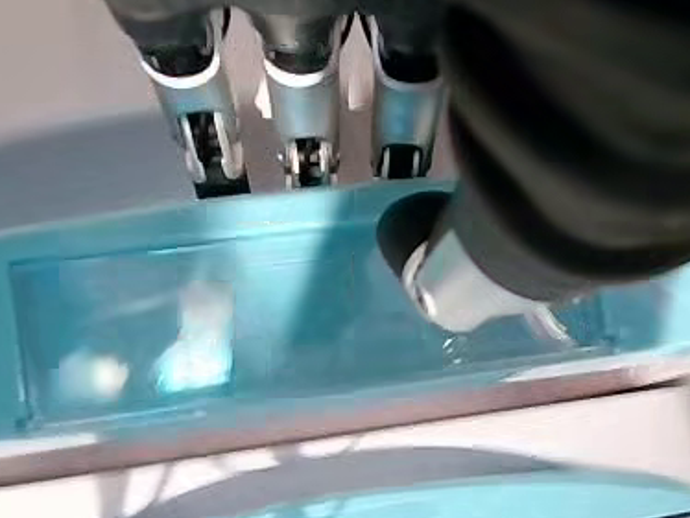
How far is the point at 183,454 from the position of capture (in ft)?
0.918

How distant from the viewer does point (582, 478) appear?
28.7 centimetres

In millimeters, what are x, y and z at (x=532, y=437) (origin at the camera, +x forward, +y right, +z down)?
(296, 102, 97)

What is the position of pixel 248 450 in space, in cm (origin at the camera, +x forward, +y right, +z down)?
(28.2, -5.1, 10.0)

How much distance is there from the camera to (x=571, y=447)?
0.296 metres

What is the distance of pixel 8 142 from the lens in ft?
1.209

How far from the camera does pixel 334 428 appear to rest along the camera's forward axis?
0.289 metres

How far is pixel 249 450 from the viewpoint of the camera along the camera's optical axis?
0.282 meters

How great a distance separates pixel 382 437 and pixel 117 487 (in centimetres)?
13.9

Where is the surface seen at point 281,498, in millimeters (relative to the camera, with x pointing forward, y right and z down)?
(276, -33, 124)

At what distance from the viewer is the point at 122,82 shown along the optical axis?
387 mm

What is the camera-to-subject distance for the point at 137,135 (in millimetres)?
370

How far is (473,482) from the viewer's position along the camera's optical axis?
0.925ft
